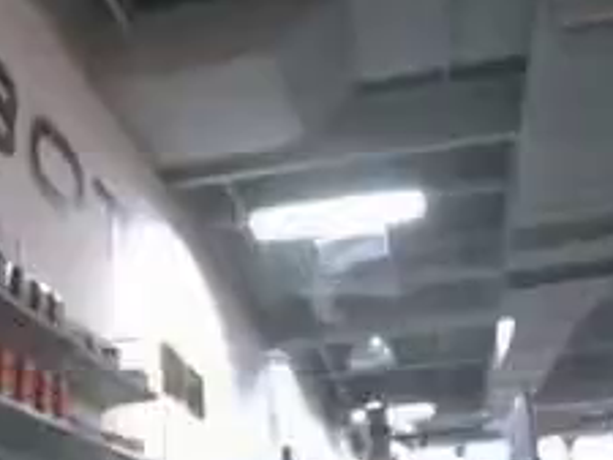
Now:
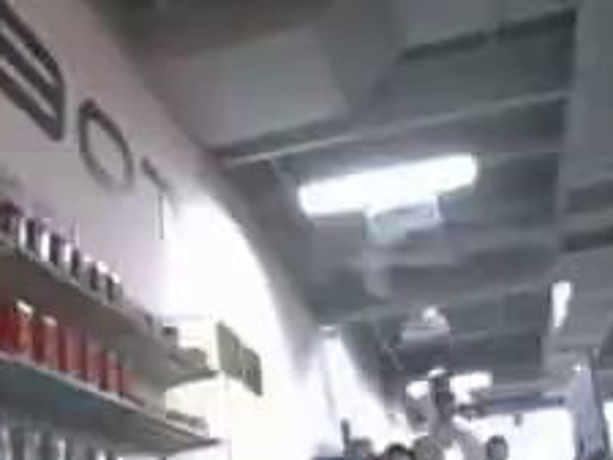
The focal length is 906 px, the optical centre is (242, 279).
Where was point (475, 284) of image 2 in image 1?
[421, 316]
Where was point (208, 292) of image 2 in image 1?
[153, 314]
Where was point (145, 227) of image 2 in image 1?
[92, 247]
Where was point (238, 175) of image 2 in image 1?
[190, 198]
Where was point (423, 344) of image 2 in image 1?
[369, 372]
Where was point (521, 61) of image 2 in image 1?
[474, 101]
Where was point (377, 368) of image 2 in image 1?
[321, 395]
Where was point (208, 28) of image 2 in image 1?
[166, 51]
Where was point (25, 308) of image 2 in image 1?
out of view
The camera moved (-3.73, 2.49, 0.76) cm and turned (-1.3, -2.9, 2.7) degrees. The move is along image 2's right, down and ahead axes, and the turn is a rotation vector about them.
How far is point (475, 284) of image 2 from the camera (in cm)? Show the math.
Same point in image 1: (421, 316)
Lens distortion: small
With the camera's turn undone = (421, 316) rotated by (1.3, 2.9, -2.7) degrees = (470, 286)
Shift in x = 470 - 475 = -5 px, too small to triangulate
Estimated depth ≈ 730.5 cm
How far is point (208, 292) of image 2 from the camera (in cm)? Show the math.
Same point in image 1: (153, 314)
Lens distortion: small
With the camera's turn undone = (153, 314) rotated by (1.3, 2.9, -2.7) degrees = (200, 296)
Shift in x = 200 - 208 = -8 px, too small to triangulate
Estimated depth ≈ 521.5 cm
